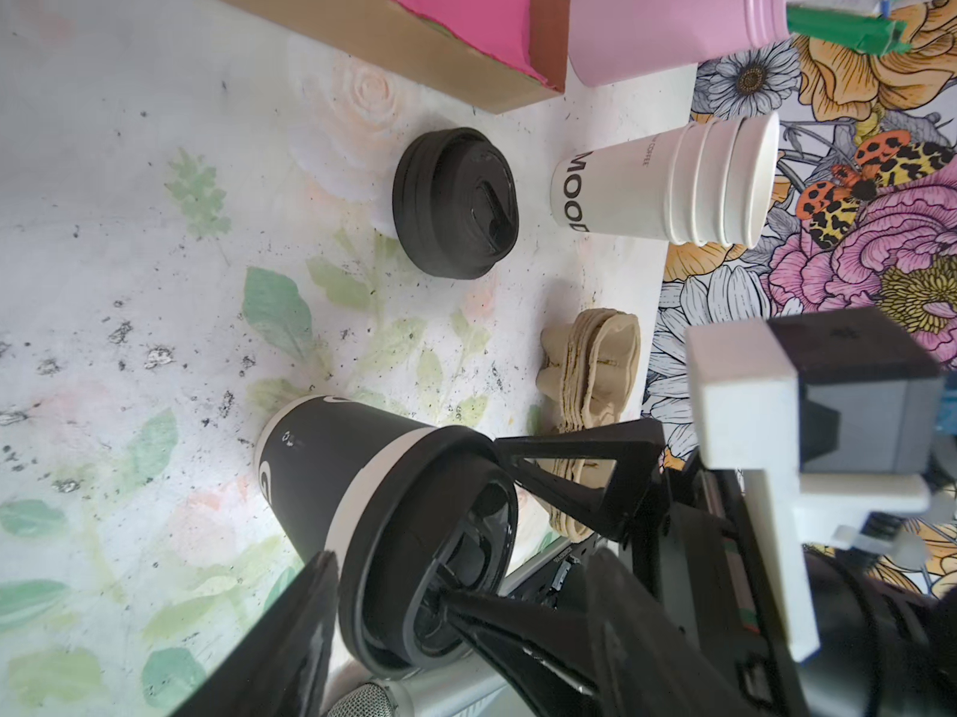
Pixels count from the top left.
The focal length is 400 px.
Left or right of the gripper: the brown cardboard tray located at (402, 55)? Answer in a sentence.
The lateral correction needed for the brown cardboard tray located at (402, 55) is to the left.

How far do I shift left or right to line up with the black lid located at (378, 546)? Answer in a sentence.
The side-to-side move that centers the gripper on the black lid located at (378, 546) is 29 millimetres to the left.

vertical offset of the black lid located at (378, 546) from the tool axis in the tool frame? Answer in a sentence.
The up/down offset of the black lid located at (378, 546) from the tool axis, in gripper coordinates, is 27 millimetres down.

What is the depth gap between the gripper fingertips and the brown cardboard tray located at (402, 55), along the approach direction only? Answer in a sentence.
The forward distance from the fingertips along the gripper's pointing direction to the brown cardboard tray located at (402, 55) is 198 millimetres.

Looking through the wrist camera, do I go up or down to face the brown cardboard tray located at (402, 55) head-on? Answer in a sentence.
In the camera picture, the jaws need to travel toward the brown cardboard tray located at (402, 55) by going up.

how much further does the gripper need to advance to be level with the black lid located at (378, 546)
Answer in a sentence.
The remaining forward travel before the fingers are even with the black lid located at (378, 546) is 29 millimetres.

